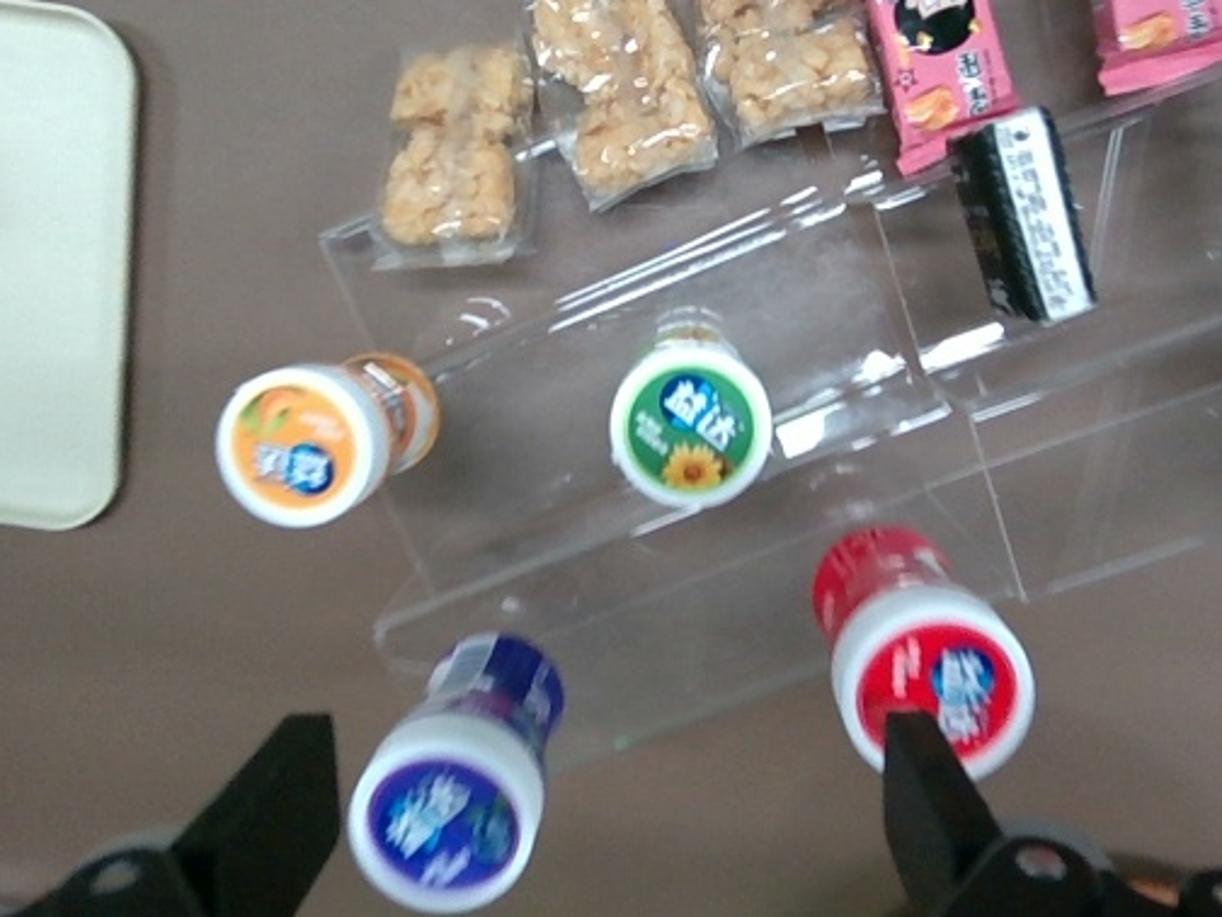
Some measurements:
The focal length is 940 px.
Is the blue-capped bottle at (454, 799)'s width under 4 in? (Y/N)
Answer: Y
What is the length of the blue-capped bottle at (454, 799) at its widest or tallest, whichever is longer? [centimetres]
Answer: Roughly 9.5 cm
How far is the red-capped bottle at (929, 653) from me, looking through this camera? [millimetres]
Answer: Roughly 261 mm
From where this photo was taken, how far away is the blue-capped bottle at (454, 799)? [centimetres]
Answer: Roughly 26.7 cm
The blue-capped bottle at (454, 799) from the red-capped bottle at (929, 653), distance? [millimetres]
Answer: Roughly 142 mm
